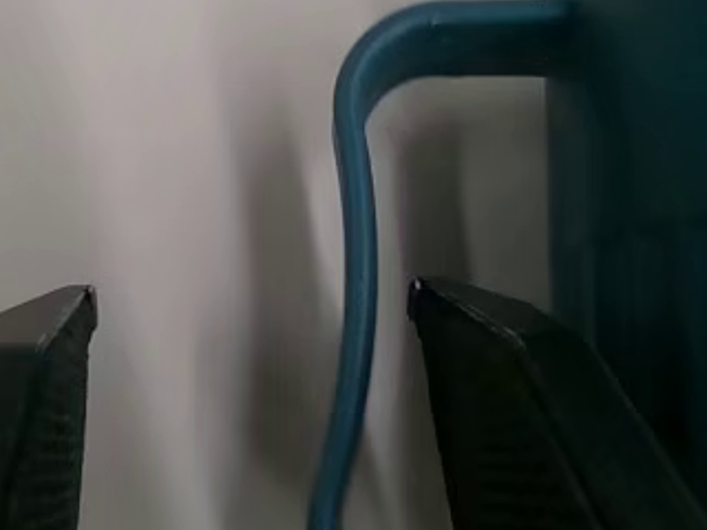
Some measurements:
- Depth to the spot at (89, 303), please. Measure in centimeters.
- Measured from the camera, the spot at (89, 303) is 9.3 centimeters away.
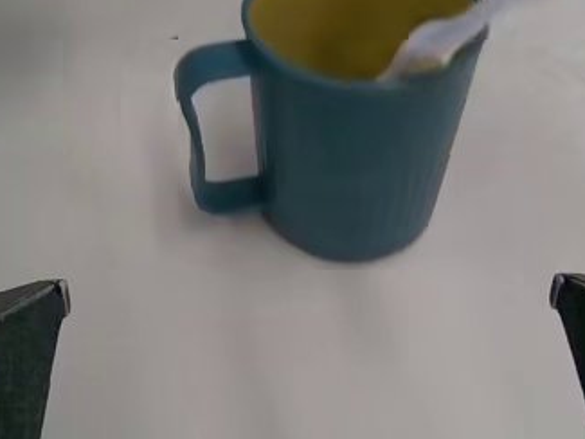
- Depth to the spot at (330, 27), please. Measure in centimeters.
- Measured from the camera, the spot at (330, 27) is 26.2 centimeters away.
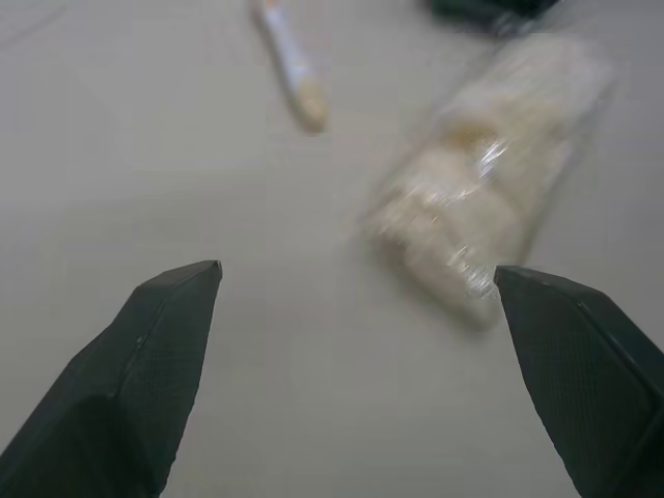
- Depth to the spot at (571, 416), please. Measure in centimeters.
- Measured from the camera, the spot at (571, 416) is 7.0 centimeters away.
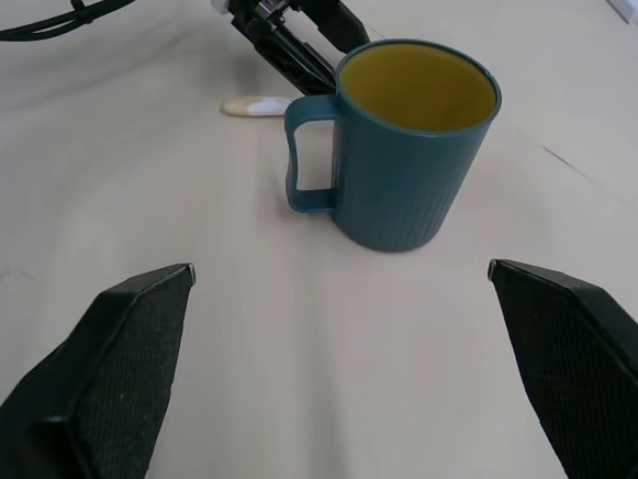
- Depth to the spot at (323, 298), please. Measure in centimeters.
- Measured from the camera, the spot at (323, 298) is 24.2 centimeters away.
